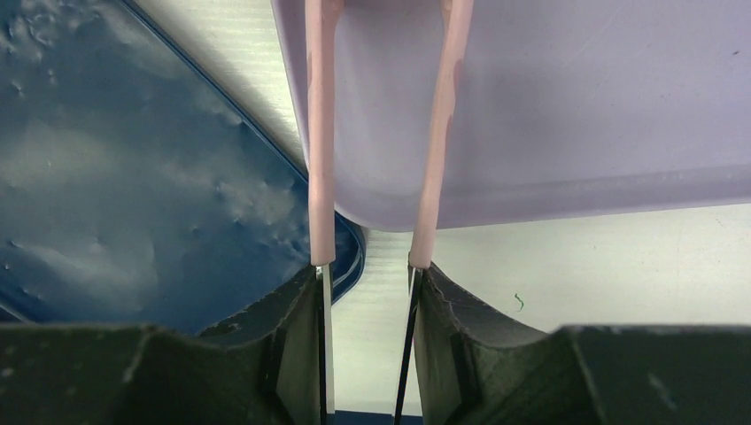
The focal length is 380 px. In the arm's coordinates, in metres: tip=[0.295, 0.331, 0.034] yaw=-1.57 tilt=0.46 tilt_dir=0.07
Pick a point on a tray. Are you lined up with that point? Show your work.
Tray: pixel (600, 128)
Spot straight below the gripper: (371, 228)
Error right in the image: about 0.087 m
Error up in the image: about 0.047 m
Image right, in the arm's axes = (cos(yaw), sin(yaw)) = (cos(-1.57), sin(-1.57)) = (0.001, -1.000)
Image up, in the arm's axes = (-sin(yaw), cos(yaw)) = (1.000, 0.001)
Move = error right * image right + error up * image up = 0.087 * (0.001, -1.000) + 0.047 * (1.000, 0.001) = (0.047, -0.087) m
Target = tip + move = (0.295, 0.331) + (0.047, -0.087) = (0.342, 0.244) m
Length of the move = sqrt(0.047^2 + (-0.087)^2) = 0.099 m
Lined up (within 0.02 m)? 0.099 >= 0.02, so no
